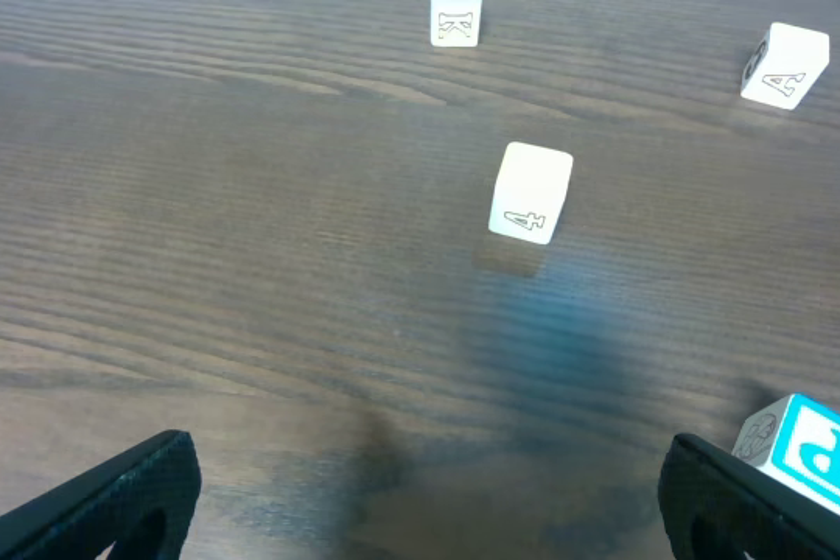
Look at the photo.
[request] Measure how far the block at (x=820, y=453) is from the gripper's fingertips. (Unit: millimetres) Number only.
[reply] 139
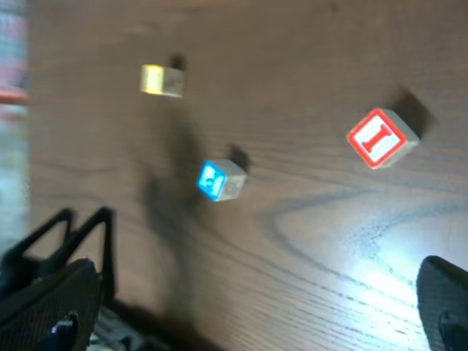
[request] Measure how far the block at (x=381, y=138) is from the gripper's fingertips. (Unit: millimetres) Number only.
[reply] 157
